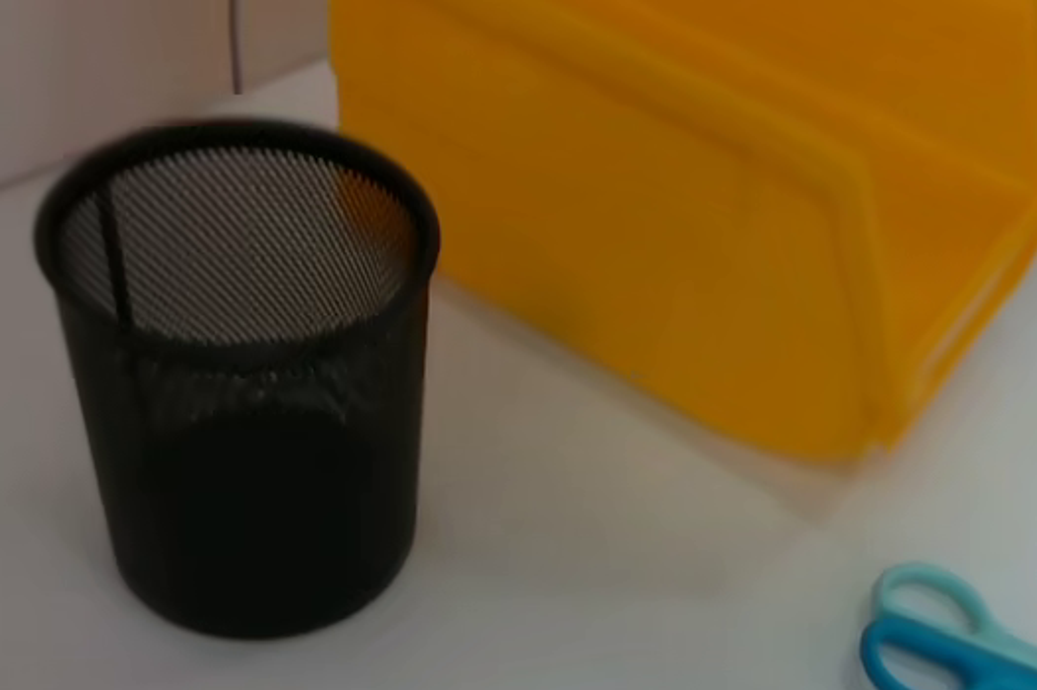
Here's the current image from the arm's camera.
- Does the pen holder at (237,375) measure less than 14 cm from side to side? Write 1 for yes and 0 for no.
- 1
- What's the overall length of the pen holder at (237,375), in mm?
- 127 mm
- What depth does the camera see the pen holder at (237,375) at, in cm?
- 24.1 cm
